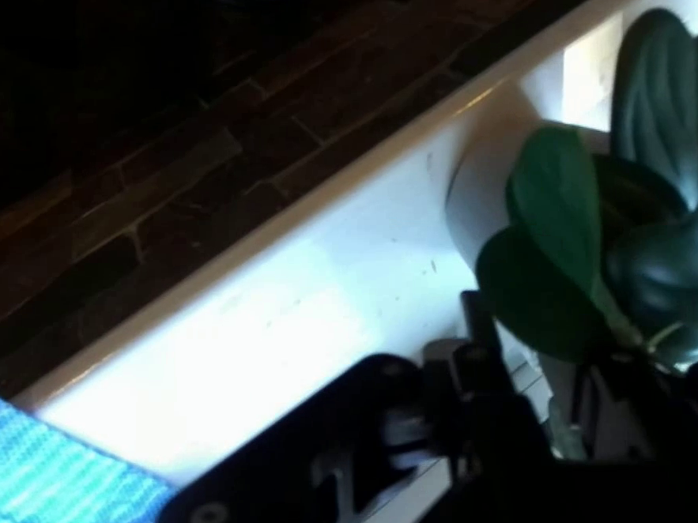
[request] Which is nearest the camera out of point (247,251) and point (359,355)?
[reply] point (247,251)
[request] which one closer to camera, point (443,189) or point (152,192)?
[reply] point (443,189)
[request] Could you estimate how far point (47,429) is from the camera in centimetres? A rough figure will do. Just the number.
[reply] 19
